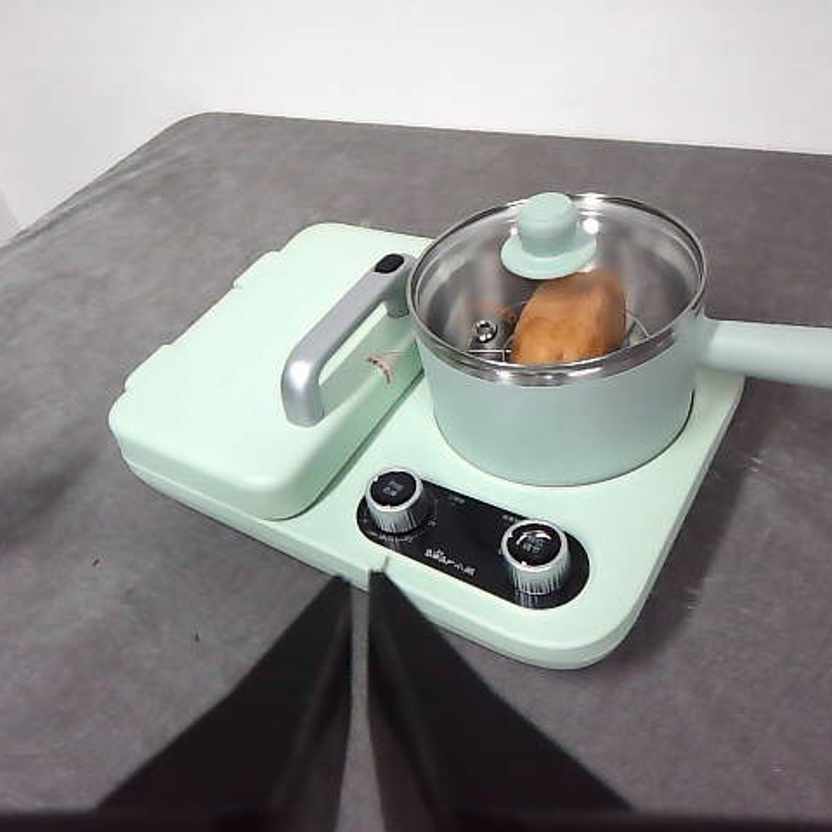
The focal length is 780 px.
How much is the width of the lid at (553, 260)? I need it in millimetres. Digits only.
100
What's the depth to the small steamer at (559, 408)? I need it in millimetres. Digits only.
392
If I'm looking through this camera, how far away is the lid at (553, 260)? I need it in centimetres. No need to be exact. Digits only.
40
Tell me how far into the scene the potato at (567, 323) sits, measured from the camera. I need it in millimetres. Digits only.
409
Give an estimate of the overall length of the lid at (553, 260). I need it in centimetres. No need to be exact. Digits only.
15
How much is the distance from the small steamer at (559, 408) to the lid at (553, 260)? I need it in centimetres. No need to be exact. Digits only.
8
